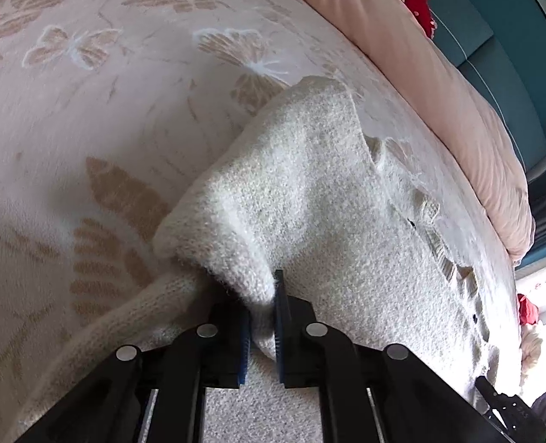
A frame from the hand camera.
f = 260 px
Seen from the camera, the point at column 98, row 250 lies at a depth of 8.6 centimetres.
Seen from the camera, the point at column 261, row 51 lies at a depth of 21.9 centimetres.
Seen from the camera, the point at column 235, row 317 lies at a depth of 8.5 centimetres.
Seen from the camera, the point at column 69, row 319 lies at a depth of 7.0 centimetres.
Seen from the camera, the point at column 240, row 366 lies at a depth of 6.5 centimetres.
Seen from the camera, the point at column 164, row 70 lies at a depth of 14.0 centimetres.
